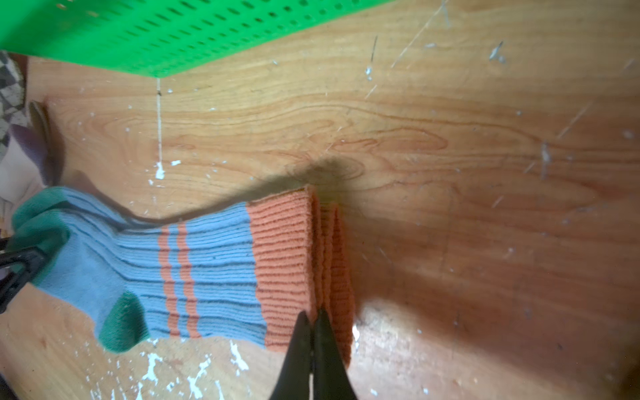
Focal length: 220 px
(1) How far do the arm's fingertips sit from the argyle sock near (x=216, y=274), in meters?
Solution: 0.082 meters
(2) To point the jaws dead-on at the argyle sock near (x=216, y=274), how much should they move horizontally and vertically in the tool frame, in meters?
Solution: left: 0.064 meters, down: 0.020 meters
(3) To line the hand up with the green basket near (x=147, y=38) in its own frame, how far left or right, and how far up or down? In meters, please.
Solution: left: 0.083 meters, up: 0.103 meters
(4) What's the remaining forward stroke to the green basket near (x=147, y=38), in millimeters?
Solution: 68 millimeters
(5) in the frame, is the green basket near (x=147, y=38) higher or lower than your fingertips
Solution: higher
